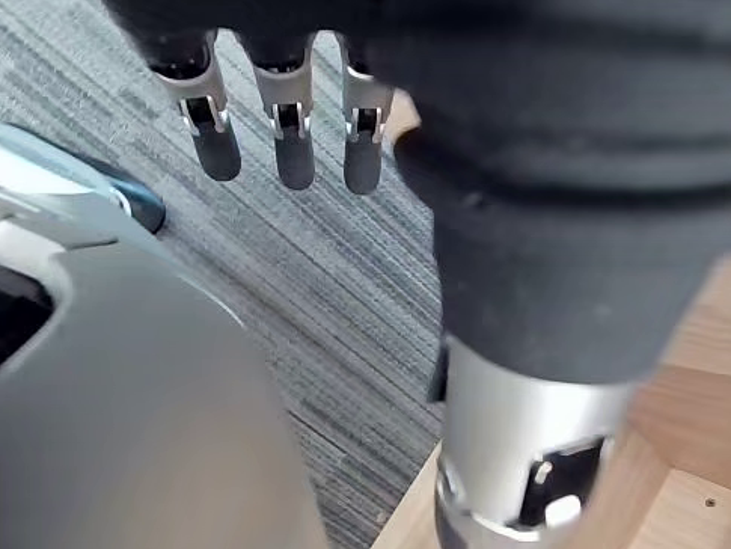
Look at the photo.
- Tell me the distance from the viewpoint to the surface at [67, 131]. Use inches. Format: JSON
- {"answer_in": 19.7}
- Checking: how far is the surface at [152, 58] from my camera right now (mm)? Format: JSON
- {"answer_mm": 102}
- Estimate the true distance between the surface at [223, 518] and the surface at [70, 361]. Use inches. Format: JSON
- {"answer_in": 1.6}
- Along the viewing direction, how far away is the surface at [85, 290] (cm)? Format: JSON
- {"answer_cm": 10.3}
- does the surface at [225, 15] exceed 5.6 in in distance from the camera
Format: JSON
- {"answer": false}
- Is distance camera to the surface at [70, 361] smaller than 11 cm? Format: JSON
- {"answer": true}
